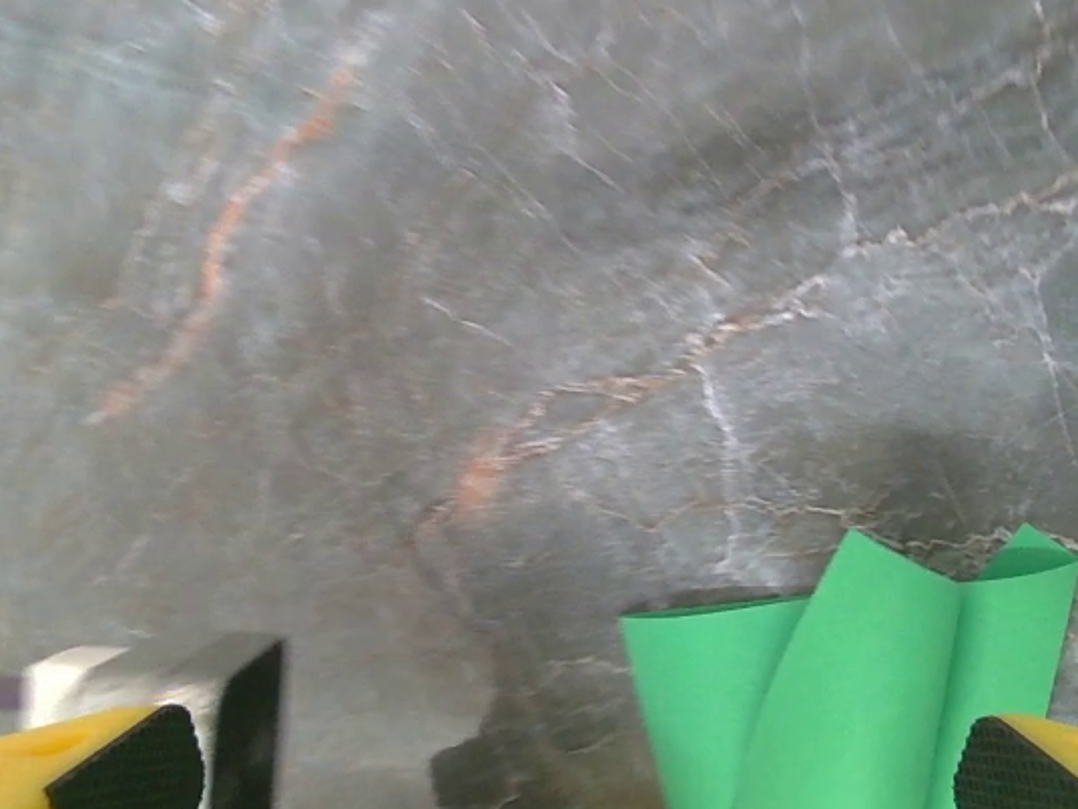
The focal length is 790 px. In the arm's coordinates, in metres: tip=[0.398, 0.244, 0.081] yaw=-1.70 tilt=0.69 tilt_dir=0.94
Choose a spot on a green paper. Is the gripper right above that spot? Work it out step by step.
Green paper: at (812, 719)
Where the gripper would land: (773, 607)
Gap right in the picture ~ 0.010 m
Gap up in the picture ~ -0.015 m
Picture right, in the arm's axes = (cos(yaw), sin(yaw)) = (cos(-1.70), sin(-1.70)) = (-0.129, -0.992)
Picture up, in the arm's axes = (-sin(yaw), cos(yaw)) = (0.992, -0.129)
Move = gap right * picture right + gap up * picture up = 0.010 * (-0.129, -0.992) + (-0.015) * (0.992, -0.129) = (-0.016, -0.008) m
New position = tip + move = (0.398, 0.244) + (-0.016, -0.008) = (0.382, 0.236) m
Length of the move = sqrt((-0.016)**2 + (-0.008)**2) = 0.018 m
Lined up (within 0.02 m)? 0.018 < 0.02, so yes
